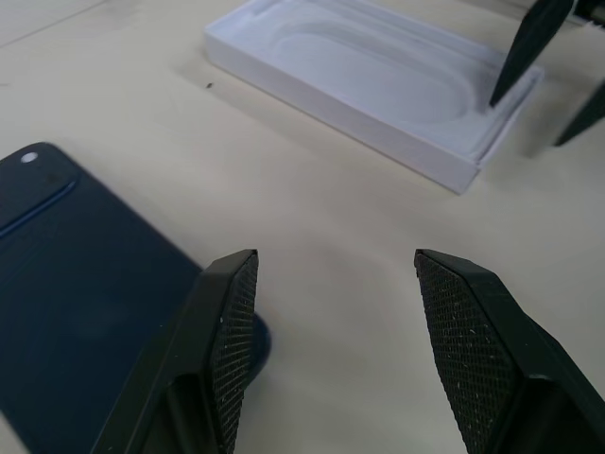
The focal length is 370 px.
lens-to-pixel (x=255, y=131) distance = 20.6cm
estimated depth of pixel (x=233, y=33) = 24.1cm
deeper object, pixel (x=467, y=289) vs pixel (x=391, y=51) = Pixel (x=391, y=51)
depth of pixel (x=419, y=46) = 23.4cm
sensor-to-pixel (x=230, y=344) distance = 6.9cm
pixel (x=147, y=227) camera range = 16.1cm
pixel (x=255, y=131) → pixel (x=467, y=289) length = 16.0cm
